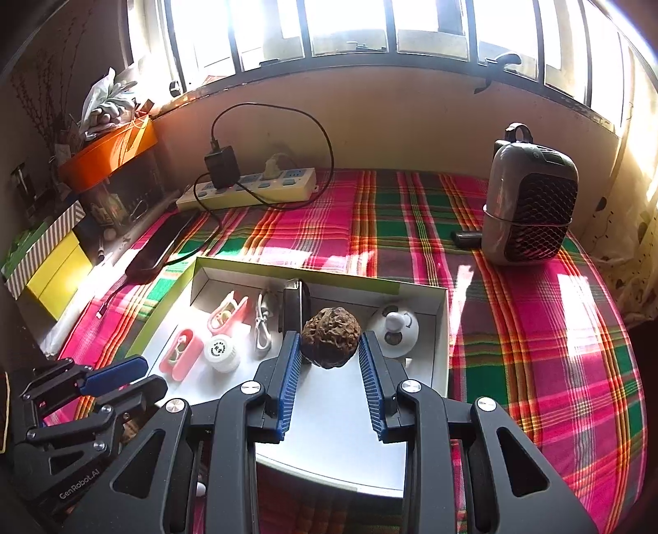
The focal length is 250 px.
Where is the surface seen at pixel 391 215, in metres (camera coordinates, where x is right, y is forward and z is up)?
(0.084, 0.317, 0.079)

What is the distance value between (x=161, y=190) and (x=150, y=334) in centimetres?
46.1

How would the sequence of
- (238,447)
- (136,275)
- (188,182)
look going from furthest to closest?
1. (188,182)
2. (136,275)
3. (238,447)

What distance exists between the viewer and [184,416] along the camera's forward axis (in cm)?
6.0

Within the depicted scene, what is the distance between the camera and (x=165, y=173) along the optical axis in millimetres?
484

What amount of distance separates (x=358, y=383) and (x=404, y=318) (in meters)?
0.058

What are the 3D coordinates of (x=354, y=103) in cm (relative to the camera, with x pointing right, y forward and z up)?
(4.6, 35.1, 28.8)

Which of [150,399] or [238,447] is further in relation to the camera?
[150,399]

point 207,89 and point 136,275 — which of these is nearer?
point 136,275

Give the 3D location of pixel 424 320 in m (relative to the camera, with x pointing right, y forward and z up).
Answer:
(0.081, 0.197, -0.037)

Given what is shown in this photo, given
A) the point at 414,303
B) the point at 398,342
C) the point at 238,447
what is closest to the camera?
the point at 238,447

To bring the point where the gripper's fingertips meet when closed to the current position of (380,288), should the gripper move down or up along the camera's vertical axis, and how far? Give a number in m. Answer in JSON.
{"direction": "up", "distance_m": 0.027}

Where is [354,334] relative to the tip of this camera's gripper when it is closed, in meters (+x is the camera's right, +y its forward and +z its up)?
(0.012, -0.016, 0.010)

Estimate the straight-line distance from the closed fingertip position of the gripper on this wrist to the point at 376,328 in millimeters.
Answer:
64

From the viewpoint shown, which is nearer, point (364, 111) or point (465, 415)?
point (465, 415)

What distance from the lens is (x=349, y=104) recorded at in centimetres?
35.3

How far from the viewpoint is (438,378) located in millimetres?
147

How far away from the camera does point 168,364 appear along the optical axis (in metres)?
0.176

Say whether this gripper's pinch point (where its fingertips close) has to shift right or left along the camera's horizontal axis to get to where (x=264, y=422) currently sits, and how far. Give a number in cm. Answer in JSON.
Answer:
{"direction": "left", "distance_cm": 2.0}

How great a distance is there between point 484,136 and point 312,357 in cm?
45.3

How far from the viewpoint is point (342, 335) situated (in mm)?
110

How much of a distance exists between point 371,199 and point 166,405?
0.349 meters

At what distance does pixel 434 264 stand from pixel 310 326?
0.179 meters

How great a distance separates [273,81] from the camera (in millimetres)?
339

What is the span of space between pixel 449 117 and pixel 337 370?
1.368 feet

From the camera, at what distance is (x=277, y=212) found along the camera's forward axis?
13.87 inches

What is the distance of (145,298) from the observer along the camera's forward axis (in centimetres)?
25.9
